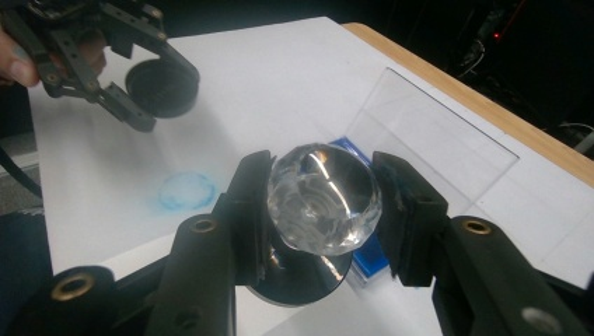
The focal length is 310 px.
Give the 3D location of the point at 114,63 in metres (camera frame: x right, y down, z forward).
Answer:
(-0.242, -0.138, 0.401)

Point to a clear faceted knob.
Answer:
(322,196)

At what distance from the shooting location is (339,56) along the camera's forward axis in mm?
495

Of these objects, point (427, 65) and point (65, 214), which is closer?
point (65, 214)

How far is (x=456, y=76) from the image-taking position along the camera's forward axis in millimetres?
1777

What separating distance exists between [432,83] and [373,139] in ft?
0.820

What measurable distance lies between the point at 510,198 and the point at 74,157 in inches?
17.31

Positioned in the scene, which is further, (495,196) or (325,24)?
(325,24)

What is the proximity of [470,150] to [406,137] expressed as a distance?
6.2 cm

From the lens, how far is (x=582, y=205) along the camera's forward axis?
32.5cm

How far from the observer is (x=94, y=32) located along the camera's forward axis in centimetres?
24.6

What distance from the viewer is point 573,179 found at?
35.3 cm

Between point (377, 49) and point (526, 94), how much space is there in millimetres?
1560

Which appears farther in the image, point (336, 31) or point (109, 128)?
point (336, 31)

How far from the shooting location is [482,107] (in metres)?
0.476

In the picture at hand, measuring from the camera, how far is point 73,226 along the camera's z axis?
0.239m

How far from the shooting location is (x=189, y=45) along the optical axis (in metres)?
0.460

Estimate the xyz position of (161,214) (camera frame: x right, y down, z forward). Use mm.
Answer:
(-113, 40, 255)
